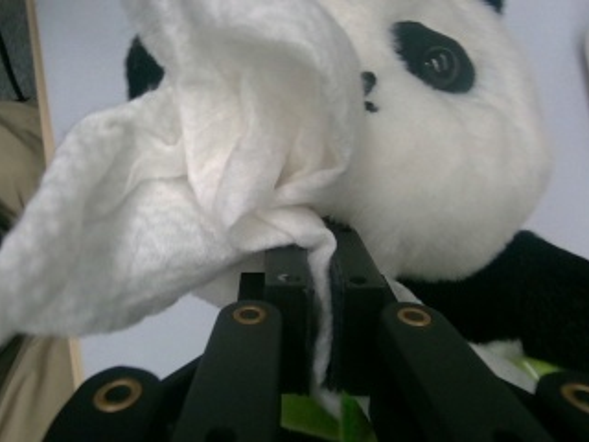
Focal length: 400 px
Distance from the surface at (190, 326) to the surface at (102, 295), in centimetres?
~13.5 centimeters
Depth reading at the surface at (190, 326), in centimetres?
I'd estimate 21.6 centimeters.
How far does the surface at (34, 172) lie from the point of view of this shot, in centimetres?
I'd say 33.5 centimeters.
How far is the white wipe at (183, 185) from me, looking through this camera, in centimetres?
Roughly 9.6 centimeters from the viewpoint.
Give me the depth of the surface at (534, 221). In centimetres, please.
25.2 centimeters, roughly.
